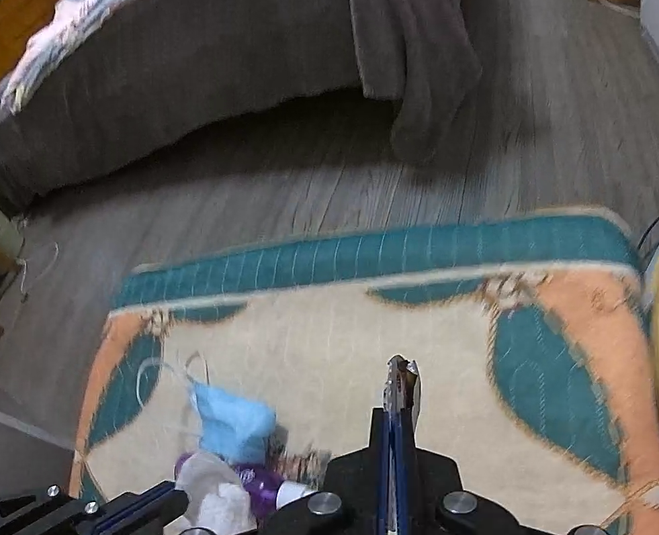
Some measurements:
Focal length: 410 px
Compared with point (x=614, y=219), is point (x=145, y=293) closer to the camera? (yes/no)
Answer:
No
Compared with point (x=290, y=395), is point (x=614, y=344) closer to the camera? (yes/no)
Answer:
Yes
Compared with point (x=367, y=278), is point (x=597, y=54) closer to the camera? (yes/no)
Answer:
No
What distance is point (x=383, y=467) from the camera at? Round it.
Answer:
9 cm
